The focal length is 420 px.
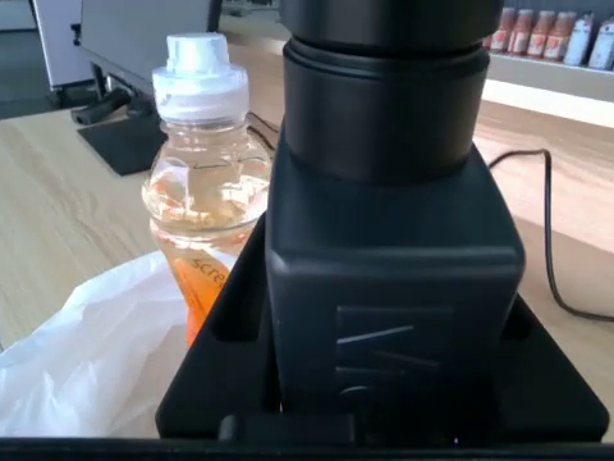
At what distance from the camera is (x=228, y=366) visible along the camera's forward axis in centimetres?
7.5

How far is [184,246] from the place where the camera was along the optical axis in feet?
0.61

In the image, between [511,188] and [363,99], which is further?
[511,188]

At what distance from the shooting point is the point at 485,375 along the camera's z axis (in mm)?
70

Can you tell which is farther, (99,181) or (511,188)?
(99,181)

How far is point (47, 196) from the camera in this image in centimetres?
54.5

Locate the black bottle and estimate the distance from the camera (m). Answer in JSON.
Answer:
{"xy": [381, 256], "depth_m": 0.058}

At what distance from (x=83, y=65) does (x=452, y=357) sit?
1.20 meters

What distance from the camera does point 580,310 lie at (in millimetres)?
338

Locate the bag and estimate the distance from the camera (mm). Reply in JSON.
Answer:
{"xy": [87, 346], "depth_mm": 248}

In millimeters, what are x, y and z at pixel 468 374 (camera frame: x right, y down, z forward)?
(27, 24, 69)

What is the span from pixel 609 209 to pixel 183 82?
407mm

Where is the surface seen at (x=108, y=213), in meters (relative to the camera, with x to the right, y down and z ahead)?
(-0.234, -0.020, 0.506)

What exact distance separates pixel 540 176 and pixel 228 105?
0.38m

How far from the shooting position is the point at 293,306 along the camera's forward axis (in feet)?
0.20

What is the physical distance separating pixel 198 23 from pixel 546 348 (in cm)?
50.2

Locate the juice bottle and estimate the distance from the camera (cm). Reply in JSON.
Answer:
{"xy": [207, 192], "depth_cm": 17.2}

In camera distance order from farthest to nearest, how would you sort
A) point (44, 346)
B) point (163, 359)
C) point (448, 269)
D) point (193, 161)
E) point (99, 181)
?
point (99, 181) → point (163, 359) → point (44, 346) → point (193, 161) → point (448, 269)

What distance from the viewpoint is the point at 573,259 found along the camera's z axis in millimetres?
397

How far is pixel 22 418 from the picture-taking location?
0.20 meters
